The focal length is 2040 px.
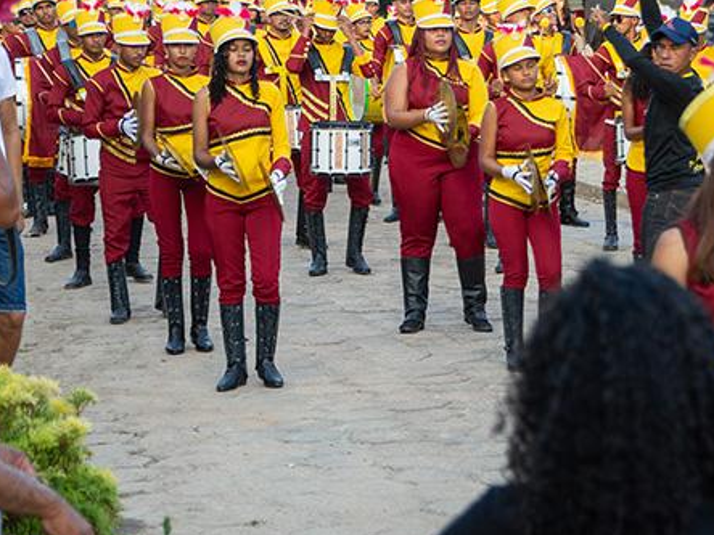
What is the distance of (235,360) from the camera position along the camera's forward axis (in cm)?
1148

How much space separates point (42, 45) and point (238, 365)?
739 centimetres

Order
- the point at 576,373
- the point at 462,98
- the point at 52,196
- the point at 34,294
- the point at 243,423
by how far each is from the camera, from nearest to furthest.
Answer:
the point at 576,373 < the point at 243,423 < the point at 462,98 < the point at 34,294 < the point at 52,196

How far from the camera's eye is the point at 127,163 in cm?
1408

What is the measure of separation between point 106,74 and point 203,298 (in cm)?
242

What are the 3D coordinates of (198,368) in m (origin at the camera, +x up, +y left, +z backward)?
(-0.59, 0.93, -12.10)

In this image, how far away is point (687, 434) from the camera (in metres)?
2.95

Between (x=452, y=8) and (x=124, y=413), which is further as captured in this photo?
(x=452, y=8)

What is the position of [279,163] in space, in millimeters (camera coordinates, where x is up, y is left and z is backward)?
(584, 435, -11408)

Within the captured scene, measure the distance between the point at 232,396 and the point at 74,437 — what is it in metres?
4.98

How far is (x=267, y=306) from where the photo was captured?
11.5 meters

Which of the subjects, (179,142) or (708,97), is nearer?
(708,97)

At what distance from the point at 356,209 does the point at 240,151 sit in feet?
15.2

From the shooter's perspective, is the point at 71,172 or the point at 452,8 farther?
the point at 452,8

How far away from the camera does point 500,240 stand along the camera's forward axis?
11.7 m

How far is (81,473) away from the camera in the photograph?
628 centimetres

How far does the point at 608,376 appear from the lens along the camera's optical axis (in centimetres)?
289

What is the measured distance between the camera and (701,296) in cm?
573

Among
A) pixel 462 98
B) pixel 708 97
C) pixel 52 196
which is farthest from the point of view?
pixel 52 196

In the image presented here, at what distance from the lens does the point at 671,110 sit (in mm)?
10587

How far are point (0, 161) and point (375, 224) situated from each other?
11.8m

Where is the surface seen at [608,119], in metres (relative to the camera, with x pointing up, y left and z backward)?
(1.23, -2.10, -16.91)

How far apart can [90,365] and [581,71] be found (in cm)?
678
